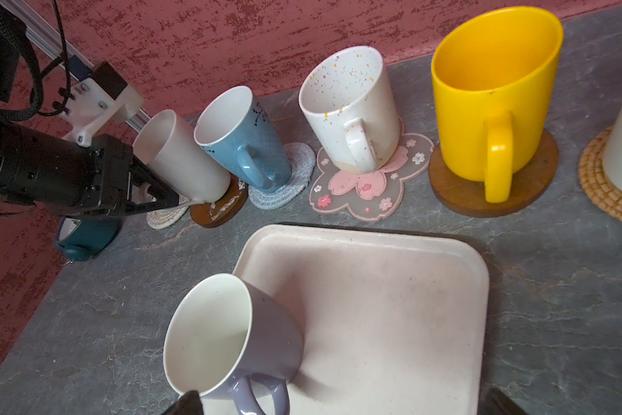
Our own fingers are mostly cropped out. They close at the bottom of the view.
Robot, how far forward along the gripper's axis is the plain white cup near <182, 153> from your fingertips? 11.2 in
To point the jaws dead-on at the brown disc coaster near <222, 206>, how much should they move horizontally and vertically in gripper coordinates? 6.7 in to the left / 1.8 in down
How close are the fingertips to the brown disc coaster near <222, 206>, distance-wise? 14.8 in
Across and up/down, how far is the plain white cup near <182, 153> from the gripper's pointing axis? 7.3 in to the left / 1.2 in up
